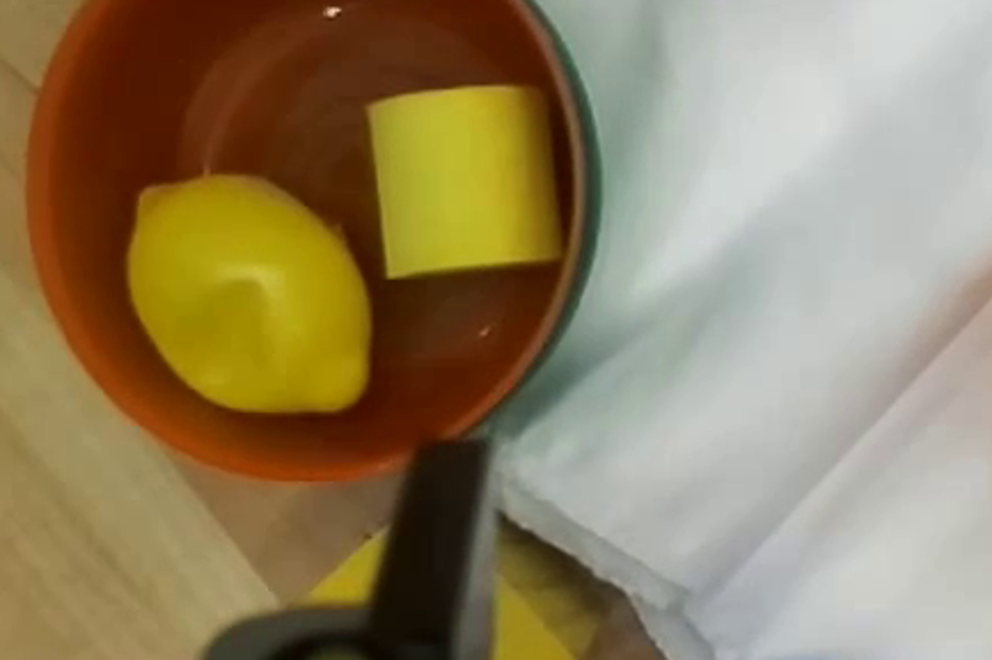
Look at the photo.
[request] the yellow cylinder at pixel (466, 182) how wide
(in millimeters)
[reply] About 37 mm, judging by the image.
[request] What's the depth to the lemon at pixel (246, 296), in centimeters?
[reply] Depth: 34 cm.
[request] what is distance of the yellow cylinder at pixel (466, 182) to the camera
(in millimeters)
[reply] 339 mm.
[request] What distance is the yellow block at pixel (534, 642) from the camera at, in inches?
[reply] I'd estimate 14 in.
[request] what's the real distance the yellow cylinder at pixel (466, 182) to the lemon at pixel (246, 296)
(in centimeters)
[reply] Best guess: 5 cm.
